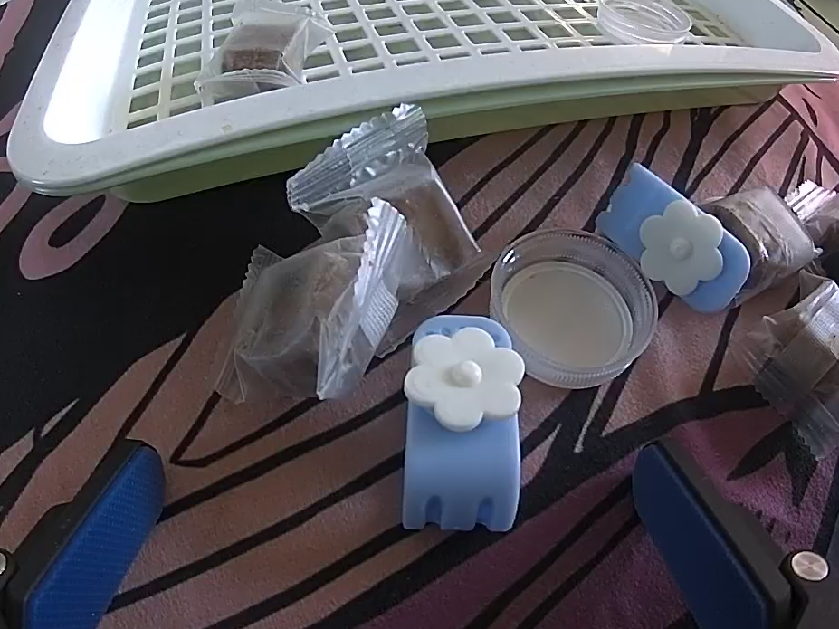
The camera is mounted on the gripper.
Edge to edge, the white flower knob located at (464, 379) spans 22 millimetres.
